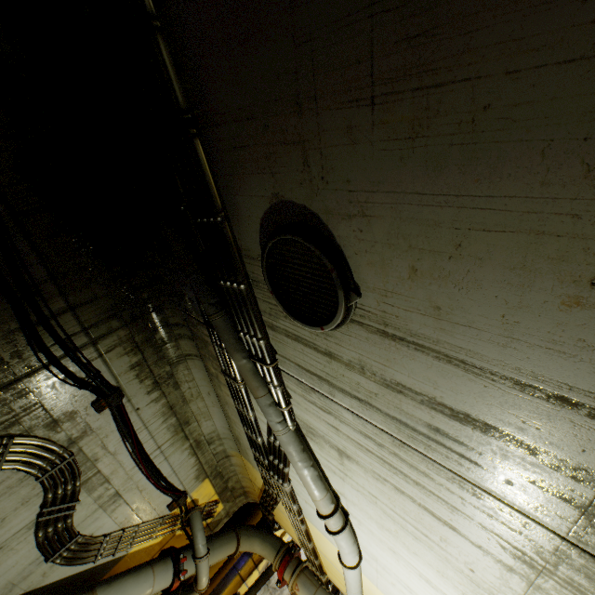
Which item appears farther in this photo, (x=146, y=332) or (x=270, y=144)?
(x=146, y=332)

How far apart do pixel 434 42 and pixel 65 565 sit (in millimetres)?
7377

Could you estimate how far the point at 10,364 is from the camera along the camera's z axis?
3.53 meters

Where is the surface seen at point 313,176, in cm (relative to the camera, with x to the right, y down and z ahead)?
(9, -69, 170)

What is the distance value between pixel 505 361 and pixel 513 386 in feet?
0.48

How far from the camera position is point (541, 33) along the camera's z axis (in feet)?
2.92

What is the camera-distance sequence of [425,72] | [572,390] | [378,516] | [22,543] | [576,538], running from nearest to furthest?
[425,72] → [572,390] → [576,538] → [378,516] → [22,543]

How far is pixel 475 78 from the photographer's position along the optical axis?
3.40ft

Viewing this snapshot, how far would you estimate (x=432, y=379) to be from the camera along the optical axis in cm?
180

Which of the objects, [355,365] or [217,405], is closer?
[355,365]

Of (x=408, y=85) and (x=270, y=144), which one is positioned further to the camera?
(x=270, y=144)

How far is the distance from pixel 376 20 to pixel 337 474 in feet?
12.7

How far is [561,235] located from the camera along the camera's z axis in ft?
3.52

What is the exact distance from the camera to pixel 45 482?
4.06 m

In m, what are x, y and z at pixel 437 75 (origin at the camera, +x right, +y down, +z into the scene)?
(0.52, -0.82, 1.10)

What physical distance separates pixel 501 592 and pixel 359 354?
2.22 m

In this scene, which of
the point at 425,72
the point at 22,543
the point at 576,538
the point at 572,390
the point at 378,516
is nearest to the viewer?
the point at 425,72

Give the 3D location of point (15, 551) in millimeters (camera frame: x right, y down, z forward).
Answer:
(-3879, 3496, 4090)

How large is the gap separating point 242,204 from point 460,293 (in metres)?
1.63

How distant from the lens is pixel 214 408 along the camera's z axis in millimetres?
5812

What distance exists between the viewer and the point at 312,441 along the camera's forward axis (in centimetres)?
346

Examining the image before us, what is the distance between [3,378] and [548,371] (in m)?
5.13

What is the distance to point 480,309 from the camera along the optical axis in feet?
4.60
